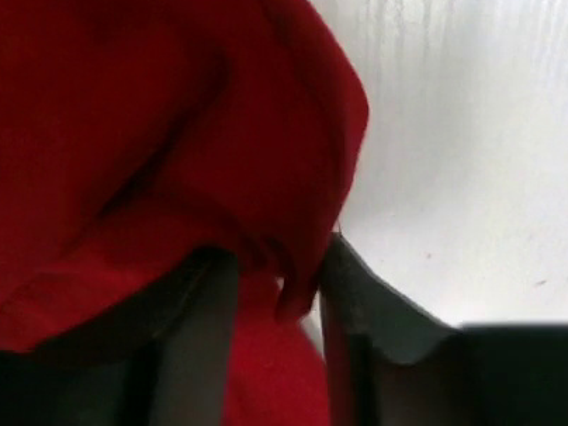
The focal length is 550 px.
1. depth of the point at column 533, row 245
Looks like 16.7 cm.
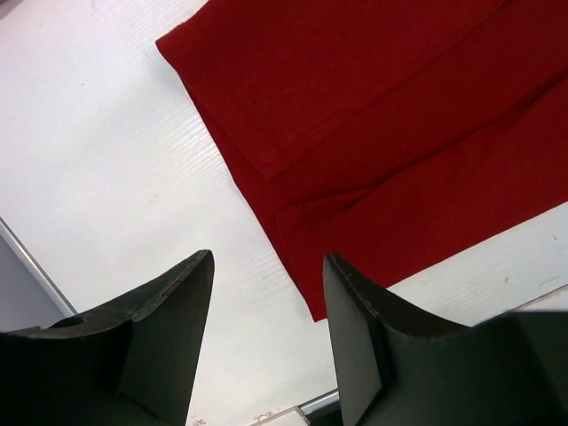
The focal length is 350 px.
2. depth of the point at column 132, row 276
Looks like 31.7 cm.
